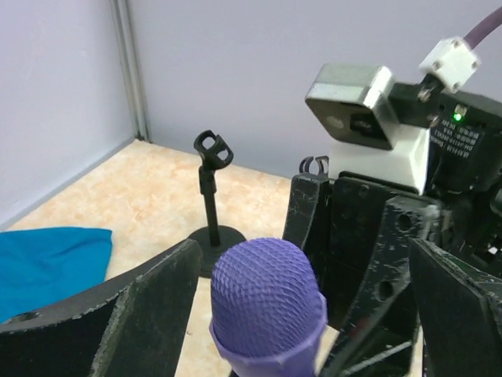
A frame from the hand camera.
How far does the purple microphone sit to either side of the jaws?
Left 0.012 m

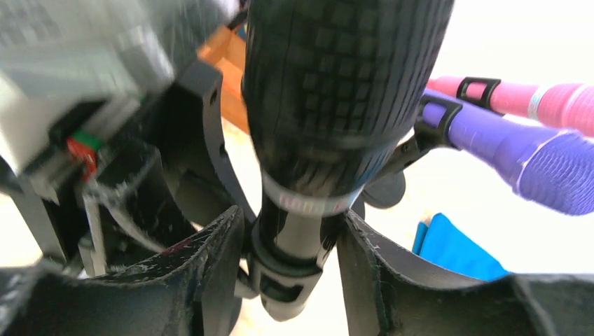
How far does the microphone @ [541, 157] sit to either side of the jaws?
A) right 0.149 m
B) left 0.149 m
A) right 0.149 m

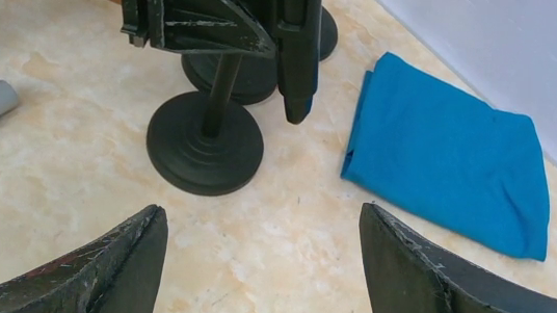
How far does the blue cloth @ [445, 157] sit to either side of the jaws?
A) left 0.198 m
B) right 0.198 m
B) right 0.198 m

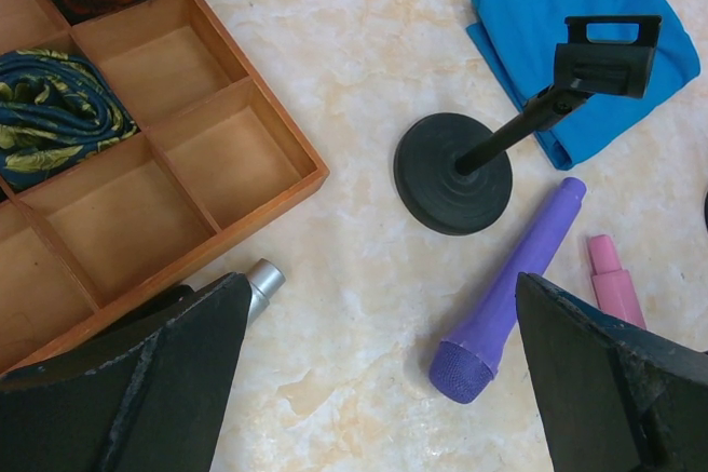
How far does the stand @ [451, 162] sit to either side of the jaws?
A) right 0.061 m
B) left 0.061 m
A) right 0.061 m

